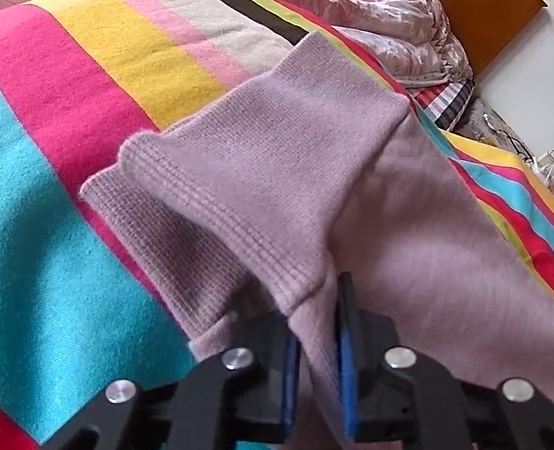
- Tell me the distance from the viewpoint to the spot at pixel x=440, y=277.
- 154 millimetres.
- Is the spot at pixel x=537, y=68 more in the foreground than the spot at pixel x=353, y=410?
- No.
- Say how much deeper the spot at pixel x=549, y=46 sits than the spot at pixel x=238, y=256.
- 1013 millimetres.
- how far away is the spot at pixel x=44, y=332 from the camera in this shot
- 98 millimetres.
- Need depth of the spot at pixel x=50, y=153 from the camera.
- 116 millimetres.
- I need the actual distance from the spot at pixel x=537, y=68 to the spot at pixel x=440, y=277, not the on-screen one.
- 1570 millimetres.
